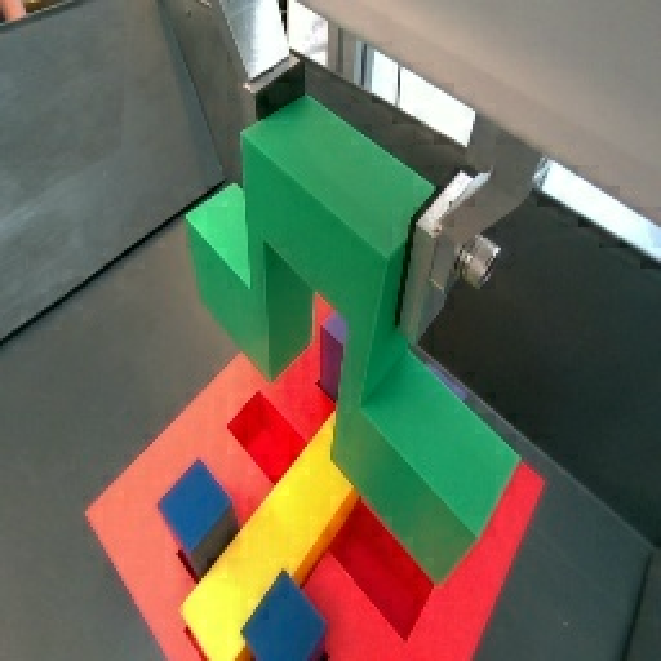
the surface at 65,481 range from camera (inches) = 13.2
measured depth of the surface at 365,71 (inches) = 17.2
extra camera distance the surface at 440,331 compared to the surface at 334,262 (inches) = 10.6
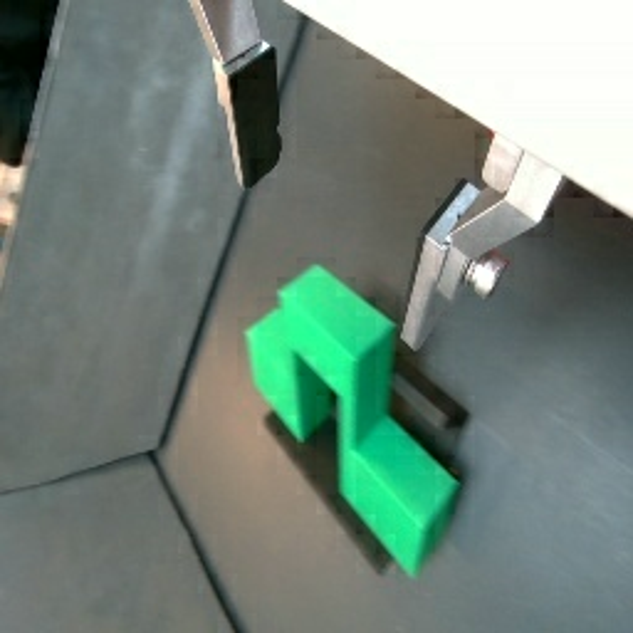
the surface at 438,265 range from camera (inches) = 4.4
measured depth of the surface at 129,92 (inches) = 14.7
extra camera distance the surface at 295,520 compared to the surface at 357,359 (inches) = 5.0
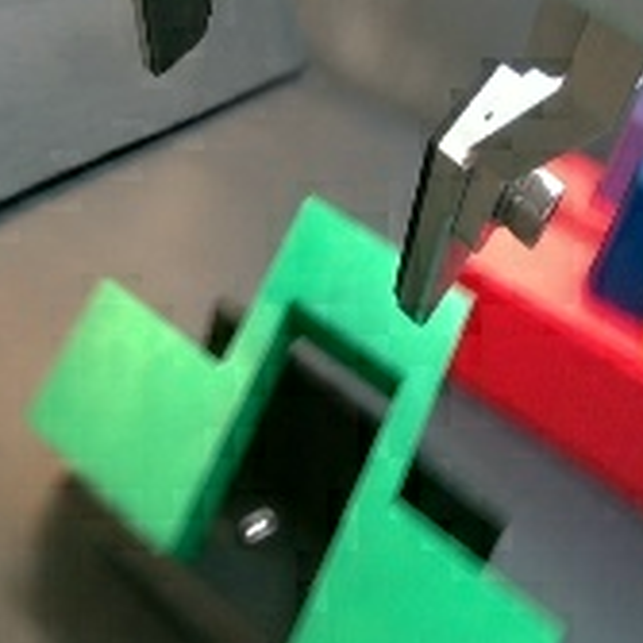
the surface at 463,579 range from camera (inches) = 6.8
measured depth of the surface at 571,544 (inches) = 11.4
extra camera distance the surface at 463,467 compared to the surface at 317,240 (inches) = 3.8
